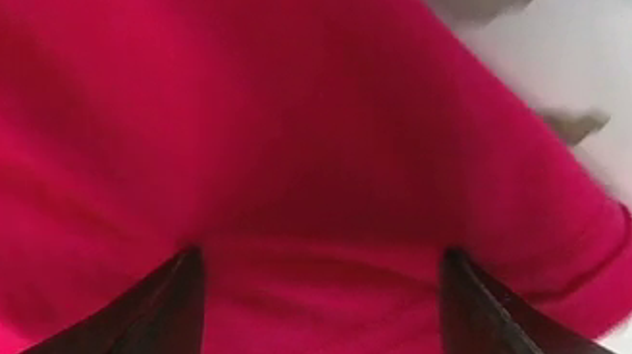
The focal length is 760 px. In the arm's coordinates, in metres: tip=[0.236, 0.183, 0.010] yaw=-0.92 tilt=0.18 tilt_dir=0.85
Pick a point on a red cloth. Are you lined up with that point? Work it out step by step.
Red cloth: pixel (35, 33)
Where the gripper would land: (320, 264)
Gap right in the picture ≈ -0.046 m
Gap up in the picture ≈ 0.049 m
Picture right, in the arm's axes = (cos(yaw), sin(yaw)) = (cos(-0.92), sin(-0.92)) = (0.606, -0.796)
Picture up, in the arm's axes = (-sin(yaw), cos(yaw)) = (0.796, 0.606)
Move = gap right * picture right + gap up * picture up = -0.046 * (0.606, -0.796) + 0.049 * (0.796, 0.606) = (0.011, 0.066) m
New position = tip + move = (0.236, 0.183) + (0.011, 0.066) = (0.247, 0.249) m
Length of the move = sqrt(0.011^2 + 0.066^2) = 0.067 m
Lined up (within 0.02 m)? 0.067 >= 0.02, so no
